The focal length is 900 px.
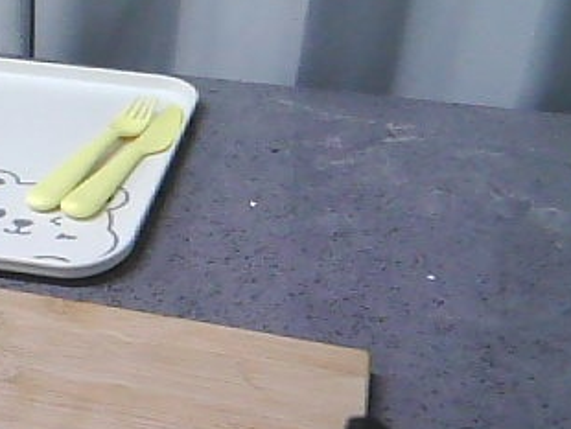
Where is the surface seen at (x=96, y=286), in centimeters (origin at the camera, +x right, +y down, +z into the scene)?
(-9.7, 3.7, 46.1)

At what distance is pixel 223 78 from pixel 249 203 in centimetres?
24.1

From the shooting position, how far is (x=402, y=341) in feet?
1.472

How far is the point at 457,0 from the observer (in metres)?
0.717

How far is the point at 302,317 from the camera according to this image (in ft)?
1.497

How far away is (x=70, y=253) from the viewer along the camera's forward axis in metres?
0.478

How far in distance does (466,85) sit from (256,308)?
13.93 inches

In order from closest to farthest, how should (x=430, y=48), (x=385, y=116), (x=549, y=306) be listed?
(x=549, y=306) < (x=385, y=116) < (x=430, y=48)

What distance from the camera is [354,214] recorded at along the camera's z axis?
55.3 centimetres

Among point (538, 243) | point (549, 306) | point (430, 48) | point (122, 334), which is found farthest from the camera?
point (430, 48)

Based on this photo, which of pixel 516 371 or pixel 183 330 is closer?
pixel 183 330

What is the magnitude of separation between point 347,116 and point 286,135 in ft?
0.198

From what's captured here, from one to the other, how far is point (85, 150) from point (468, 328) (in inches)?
10.24

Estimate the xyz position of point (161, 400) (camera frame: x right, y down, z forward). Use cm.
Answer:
(-5.1, 7.7, 37.1)

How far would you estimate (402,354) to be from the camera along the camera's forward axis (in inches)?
17.31

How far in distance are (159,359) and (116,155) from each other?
214 mm

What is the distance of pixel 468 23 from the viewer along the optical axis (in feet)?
2.369

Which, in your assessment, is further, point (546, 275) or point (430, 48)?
point (430, 48)

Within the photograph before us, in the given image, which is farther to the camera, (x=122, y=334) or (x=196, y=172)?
(x=196, y=172)

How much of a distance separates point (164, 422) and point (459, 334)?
0.549ft

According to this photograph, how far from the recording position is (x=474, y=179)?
0.608 metres

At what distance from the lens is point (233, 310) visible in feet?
1.497

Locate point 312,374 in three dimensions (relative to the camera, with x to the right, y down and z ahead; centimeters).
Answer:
(1.1, 6.9, 39.4)
